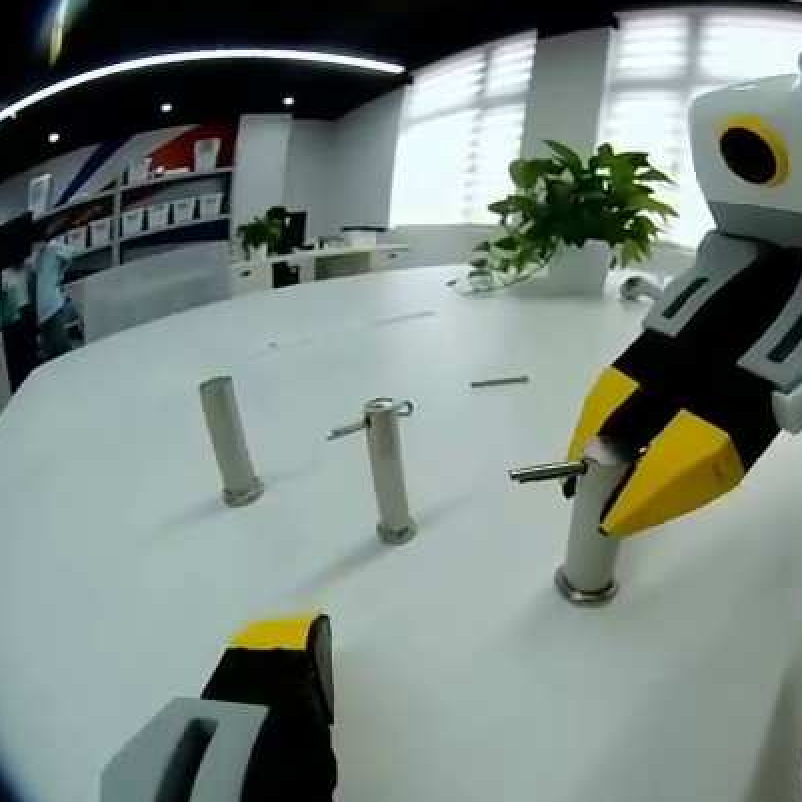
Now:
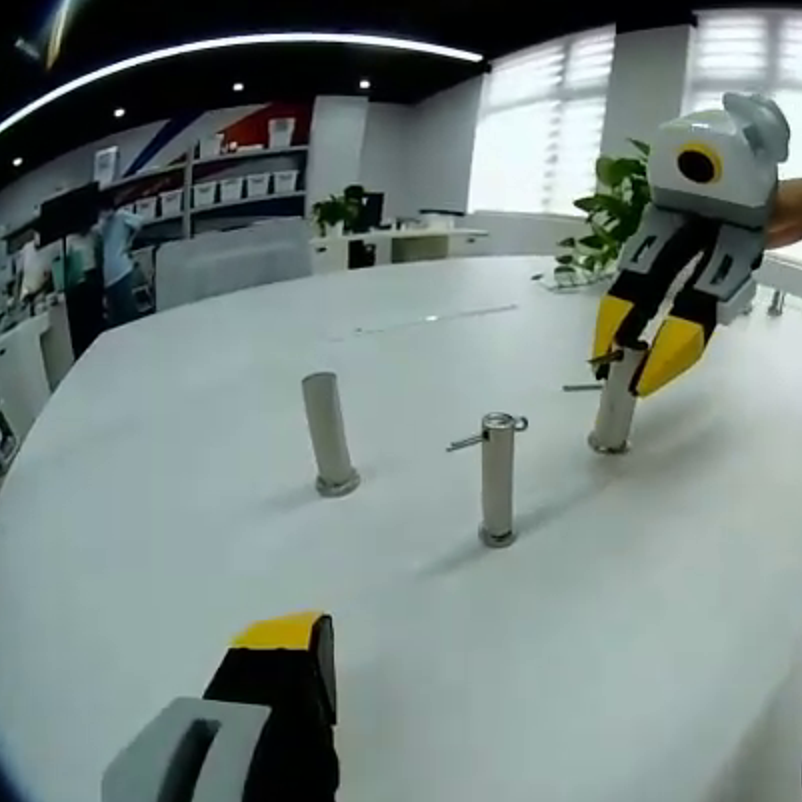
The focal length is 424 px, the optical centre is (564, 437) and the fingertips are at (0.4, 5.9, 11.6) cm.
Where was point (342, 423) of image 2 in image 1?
[240, 425]
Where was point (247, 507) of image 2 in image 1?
[159, 523]
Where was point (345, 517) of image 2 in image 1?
[249, 525]
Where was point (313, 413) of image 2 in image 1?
[212, 419]
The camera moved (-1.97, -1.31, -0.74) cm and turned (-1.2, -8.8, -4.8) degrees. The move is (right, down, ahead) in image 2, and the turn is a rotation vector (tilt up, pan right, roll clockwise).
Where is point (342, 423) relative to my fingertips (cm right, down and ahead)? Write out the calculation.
Same point in image 1: (240, 425)
Lens distortion: too large to triangulate
Depth ≈ 20.2 cm
Right of the camera ≈ -11.7 cm
Down from the camera ≈ -0.7 cm
Offset = (right, down, depth) - fingertips = (-11.7, -0.7, 20.2) - (0.4, 5.9, 11.6) = (-12.1, -6.6, 8.6) cm
Between the fingers? no
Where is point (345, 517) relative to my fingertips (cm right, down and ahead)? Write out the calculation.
Same point in image 1: (249, 525)
Lens distortion: too large to triangulate
Depth ≈ 19.6 cm
Right of the camera ≈ -11.4 cm
Down from the camera ≈ 4.1 cm
Offset = (right, down, depth) - fingertips = (-11.4, 4.1, 19.6) - (0.4, 5.9, 11.6) = (-11.8, -1.8, 8.0) cm
Between the fingers? no
